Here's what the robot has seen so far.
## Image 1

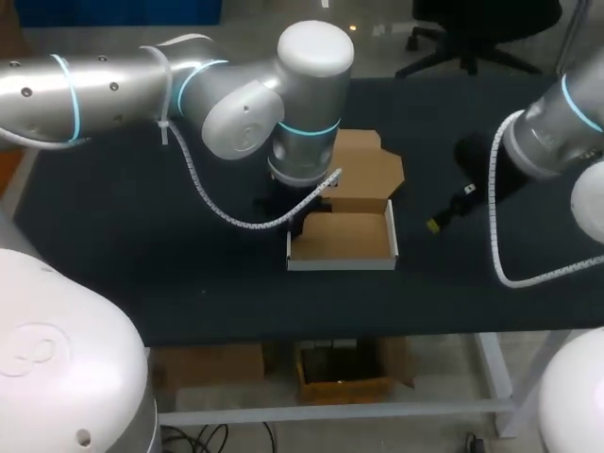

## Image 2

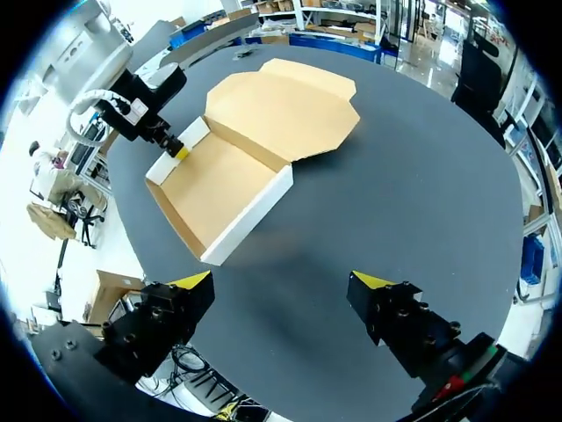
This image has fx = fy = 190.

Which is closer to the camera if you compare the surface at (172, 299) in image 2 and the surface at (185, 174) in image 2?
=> surface at (172, 299) in image 2
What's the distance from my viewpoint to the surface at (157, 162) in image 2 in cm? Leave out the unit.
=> 25.1
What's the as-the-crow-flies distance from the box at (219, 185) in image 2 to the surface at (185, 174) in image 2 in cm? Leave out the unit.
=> 7.8
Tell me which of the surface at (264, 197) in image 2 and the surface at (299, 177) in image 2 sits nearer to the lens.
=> surface at (264, 197) in image 2
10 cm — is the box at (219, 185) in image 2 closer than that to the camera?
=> No.
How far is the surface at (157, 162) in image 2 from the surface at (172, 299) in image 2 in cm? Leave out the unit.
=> 27.7
